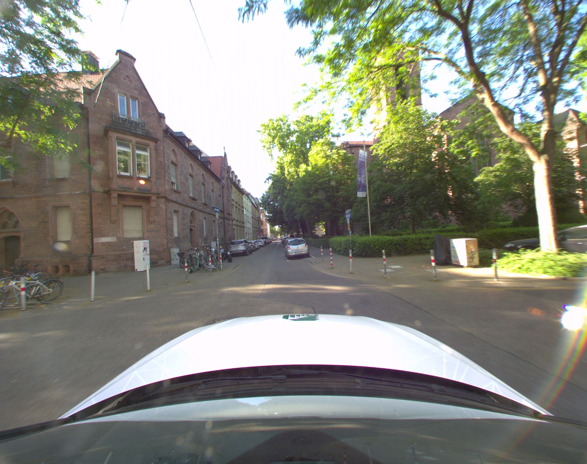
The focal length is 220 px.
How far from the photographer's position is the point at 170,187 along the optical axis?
638 inches

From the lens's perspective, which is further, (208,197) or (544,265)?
(208,197)

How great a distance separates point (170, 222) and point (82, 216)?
15.0ft

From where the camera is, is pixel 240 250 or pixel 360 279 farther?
pixel 240 250

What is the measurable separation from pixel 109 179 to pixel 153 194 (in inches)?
88.6

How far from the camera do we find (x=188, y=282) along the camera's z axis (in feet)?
29.3

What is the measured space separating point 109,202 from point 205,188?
11591 millimetres

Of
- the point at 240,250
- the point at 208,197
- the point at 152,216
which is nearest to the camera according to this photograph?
the point at 152,216

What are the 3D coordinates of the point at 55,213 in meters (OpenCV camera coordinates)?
(-13.89, -1.00, 12.60)

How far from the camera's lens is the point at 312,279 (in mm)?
8111

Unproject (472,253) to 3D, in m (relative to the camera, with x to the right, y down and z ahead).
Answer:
(6.79, 0.89, 8.54)

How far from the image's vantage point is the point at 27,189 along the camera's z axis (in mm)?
12509

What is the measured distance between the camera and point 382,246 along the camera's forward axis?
41.2ft

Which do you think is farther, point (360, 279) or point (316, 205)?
point (316, 205)

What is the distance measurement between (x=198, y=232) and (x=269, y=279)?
50.7ft

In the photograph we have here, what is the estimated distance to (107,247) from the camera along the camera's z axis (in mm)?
12581

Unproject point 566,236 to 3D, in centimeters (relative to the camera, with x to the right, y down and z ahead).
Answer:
(1101, 24, 901)

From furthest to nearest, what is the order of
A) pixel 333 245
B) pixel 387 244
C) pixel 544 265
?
pixel 333 245
pixel 387 244
pixel 544 265

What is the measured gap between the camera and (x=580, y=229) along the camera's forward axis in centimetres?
857

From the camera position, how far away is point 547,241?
777cm

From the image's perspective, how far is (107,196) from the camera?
1271 cm

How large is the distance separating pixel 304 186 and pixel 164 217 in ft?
44.8

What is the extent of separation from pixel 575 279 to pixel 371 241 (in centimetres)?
736
